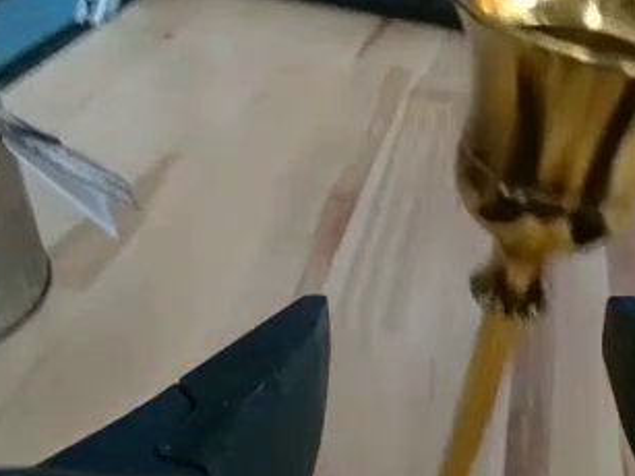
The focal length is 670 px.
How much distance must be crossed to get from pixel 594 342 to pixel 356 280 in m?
0.11

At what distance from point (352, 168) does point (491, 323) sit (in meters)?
0.29

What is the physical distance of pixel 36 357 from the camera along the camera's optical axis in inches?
10.86

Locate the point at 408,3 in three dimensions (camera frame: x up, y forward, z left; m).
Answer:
(0.194, 0.540, -0.076)

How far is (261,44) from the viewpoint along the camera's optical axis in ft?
1.64

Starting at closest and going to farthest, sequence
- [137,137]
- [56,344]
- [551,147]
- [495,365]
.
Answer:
[551,147] < [495,365] < [56,344] < [137,137]

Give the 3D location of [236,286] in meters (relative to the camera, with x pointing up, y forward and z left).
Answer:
(-0.021, 0.307, 0.034)

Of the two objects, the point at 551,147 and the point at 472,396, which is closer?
the point at 551,147

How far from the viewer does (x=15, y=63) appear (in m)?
0.45

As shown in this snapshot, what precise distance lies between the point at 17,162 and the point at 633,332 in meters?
0.24

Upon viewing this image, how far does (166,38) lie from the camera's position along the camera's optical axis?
495 mm

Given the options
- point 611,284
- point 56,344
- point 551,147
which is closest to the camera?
point 551,147

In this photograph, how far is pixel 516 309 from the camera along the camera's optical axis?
92 mm

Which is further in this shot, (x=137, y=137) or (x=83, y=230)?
(x=137, y=137)

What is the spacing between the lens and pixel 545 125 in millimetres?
64

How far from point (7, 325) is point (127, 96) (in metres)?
0.19

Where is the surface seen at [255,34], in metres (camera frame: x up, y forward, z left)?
(0.155, 0.511, 0.045)

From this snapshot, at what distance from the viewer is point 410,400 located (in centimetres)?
26.1

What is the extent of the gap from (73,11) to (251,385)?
1.672ft

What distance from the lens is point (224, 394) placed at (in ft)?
0.24

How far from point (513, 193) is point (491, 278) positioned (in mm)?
20

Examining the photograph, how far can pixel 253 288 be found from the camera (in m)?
0.31
